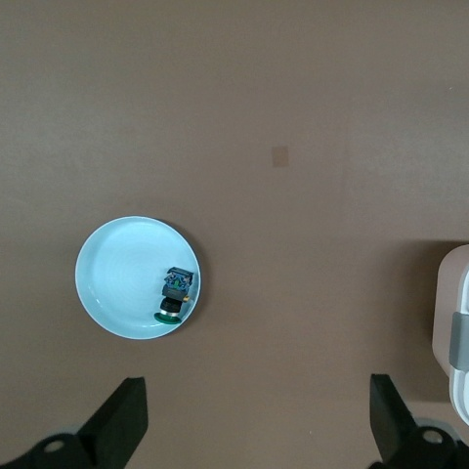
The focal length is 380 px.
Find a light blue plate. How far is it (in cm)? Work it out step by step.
Position in the image: (126, 258)
Edges: (75, 277), (199, 277)
Apparent size = 199 - 75 = 124 px
True size: about 18.4 cm
Depth = focal length * true size / apparent size = 380 * 18.4 / 124 = 56.4 cm
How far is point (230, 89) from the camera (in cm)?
54.3
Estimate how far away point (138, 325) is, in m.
0.578
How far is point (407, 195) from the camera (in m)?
0.561
